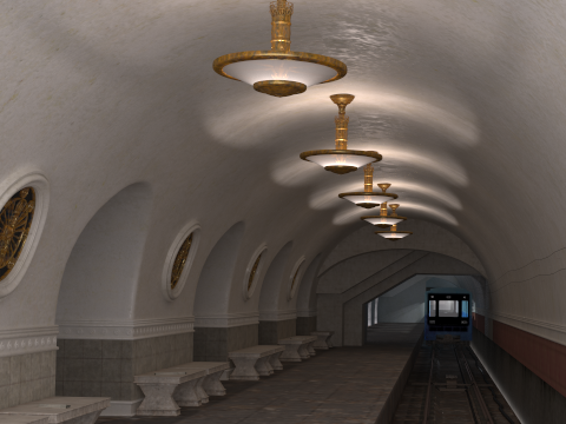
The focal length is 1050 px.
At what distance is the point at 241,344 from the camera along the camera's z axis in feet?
68.4

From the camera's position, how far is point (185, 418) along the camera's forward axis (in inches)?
521

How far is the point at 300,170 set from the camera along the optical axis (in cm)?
1787

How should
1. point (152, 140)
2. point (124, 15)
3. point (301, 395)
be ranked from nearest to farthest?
point (124, 15)
point (152, 140)
point (301, 395)

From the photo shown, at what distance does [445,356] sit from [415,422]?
28.1 meters

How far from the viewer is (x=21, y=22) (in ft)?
24.4

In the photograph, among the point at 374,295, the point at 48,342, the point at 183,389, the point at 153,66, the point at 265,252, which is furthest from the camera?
the point at 374,295

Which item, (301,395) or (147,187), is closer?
(147,187)

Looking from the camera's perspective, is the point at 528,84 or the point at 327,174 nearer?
the point at 528,84

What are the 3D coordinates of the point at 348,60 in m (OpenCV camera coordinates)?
(0.68, -1.56, 10.86)

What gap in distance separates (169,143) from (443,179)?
8189 millimetres

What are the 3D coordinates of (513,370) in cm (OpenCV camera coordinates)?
(541, 373, 2410)

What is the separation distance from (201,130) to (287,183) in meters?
6.16

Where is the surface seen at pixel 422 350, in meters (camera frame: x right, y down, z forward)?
(7.03, 6.99, 52.13)

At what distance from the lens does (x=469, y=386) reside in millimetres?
29613

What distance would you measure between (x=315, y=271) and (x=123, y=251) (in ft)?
58.6

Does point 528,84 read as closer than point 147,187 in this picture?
Yes

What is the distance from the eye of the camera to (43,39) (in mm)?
7832

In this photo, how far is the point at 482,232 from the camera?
2308 cm

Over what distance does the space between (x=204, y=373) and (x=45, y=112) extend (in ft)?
22.6

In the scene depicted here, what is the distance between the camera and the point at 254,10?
29.4 feet

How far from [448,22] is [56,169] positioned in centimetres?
386

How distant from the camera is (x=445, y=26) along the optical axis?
844 centimetres
